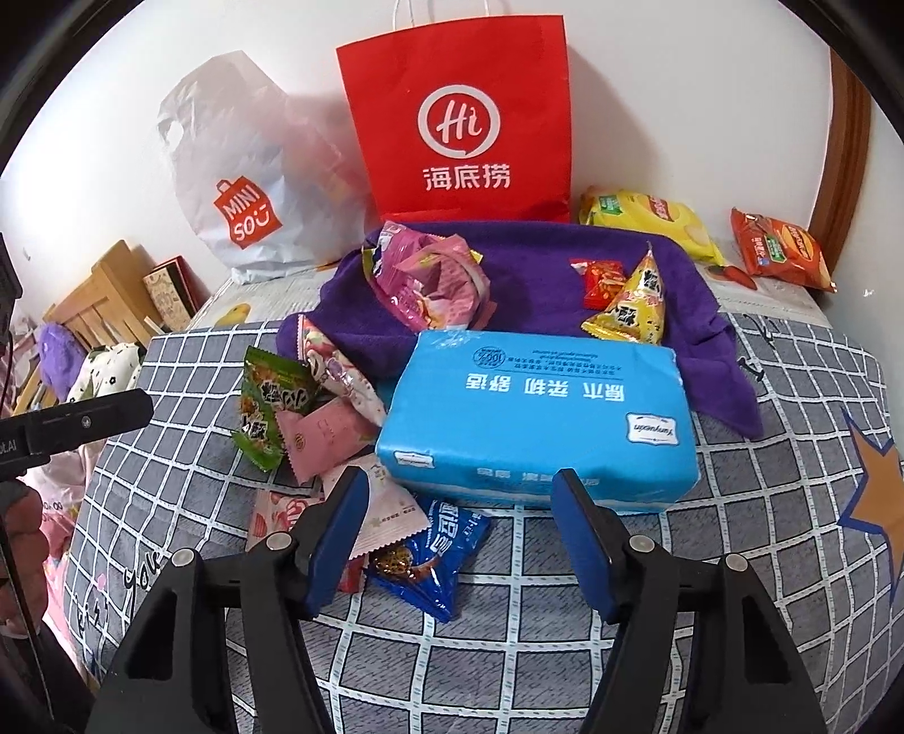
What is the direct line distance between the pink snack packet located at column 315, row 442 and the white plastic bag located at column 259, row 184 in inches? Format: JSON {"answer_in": 12.6}
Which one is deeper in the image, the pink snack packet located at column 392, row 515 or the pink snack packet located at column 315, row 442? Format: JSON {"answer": "pink snack packet located at column 315, row 442"}
